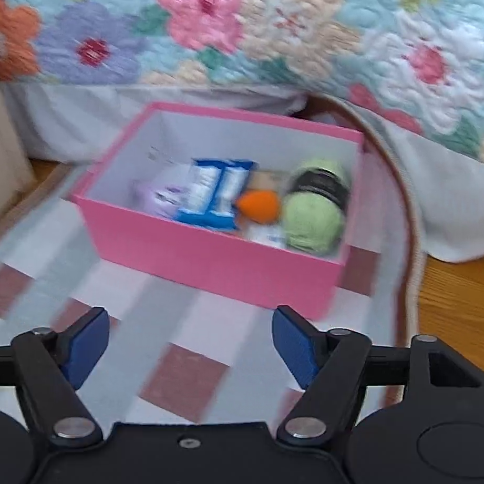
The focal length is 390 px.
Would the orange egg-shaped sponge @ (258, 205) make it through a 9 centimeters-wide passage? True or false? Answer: True
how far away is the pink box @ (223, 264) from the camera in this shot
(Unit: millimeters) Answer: The camera is 389 millimeters from the pink box @ (223, 264).
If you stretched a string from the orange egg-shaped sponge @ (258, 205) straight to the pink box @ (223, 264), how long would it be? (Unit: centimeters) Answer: The distance is about 10.3 centimeters.
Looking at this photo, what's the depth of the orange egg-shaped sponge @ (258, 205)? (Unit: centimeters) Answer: Looks like 45.5 centimeters.
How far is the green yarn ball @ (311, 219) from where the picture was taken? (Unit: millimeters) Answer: I'd say 418 millimeters.
